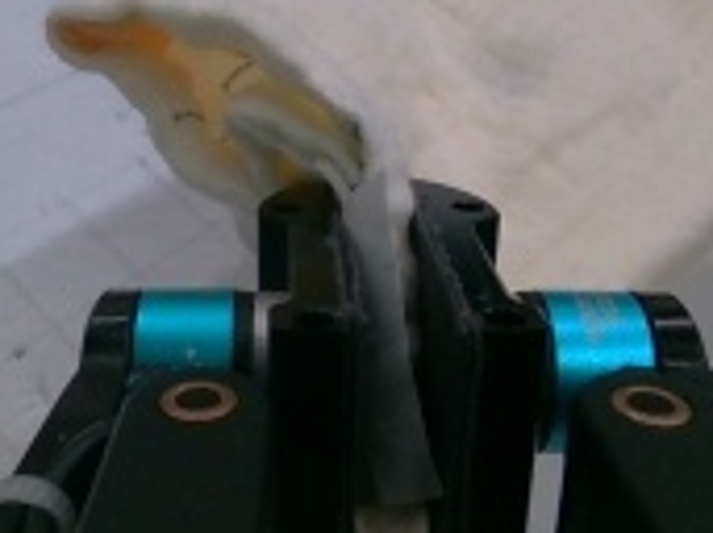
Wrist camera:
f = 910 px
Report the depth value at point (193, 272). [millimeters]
179 millimeters
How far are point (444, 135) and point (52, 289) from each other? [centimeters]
8.0 centimeters
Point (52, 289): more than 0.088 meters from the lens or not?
Yes
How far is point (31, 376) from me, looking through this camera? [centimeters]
15.7 centimeters
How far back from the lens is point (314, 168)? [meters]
0.122 meters
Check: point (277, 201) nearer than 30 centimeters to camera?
Yes
